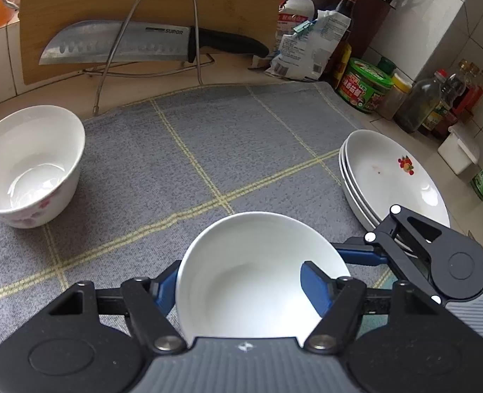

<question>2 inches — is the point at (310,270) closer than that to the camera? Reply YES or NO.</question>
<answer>NO</answer>
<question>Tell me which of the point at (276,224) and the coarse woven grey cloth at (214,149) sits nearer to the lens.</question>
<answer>point at (276,224)</answer>
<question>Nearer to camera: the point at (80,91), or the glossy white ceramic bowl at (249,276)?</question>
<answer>glossy white ceramic bowl at (249,276)</answer>
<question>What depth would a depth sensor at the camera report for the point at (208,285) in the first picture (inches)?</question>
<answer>5.5</answer>
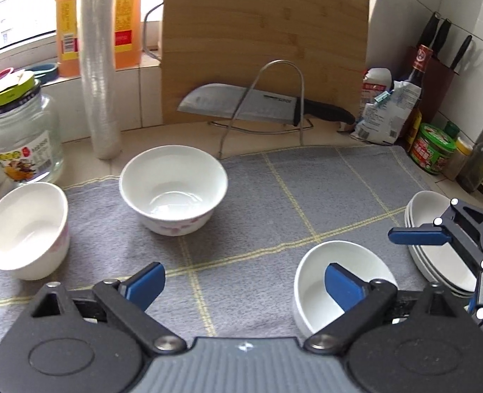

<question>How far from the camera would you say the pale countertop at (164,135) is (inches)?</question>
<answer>16.1</answer>
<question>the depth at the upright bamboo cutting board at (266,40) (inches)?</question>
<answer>12.8</answer>
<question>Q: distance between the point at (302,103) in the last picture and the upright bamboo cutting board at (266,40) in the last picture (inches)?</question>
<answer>4.3</answer>
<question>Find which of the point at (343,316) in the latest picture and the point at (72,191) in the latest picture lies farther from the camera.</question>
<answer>point at (72,191) in the latest picture</answer>
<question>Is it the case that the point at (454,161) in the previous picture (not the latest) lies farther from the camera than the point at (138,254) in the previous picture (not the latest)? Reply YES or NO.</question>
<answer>YES</answer>
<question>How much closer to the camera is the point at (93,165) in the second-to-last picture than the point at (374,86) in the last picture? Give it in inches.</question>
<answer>10.4</answer>
